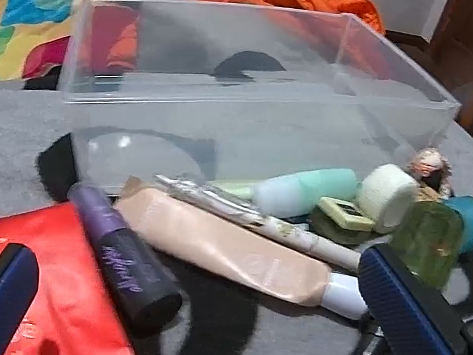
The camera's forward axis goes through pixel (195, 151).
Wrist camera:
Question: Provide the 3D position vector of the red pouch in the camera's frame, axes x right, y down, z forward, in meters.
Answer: (-0.054, 0.081, 0.136)

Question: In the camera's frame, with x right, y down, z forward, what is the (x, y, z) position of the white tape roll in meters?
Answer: (0.113, 0.036, 0.210)

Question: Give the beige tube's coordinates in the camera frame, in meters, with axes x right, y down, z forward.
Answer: (0.016, 0.059, 0.189)

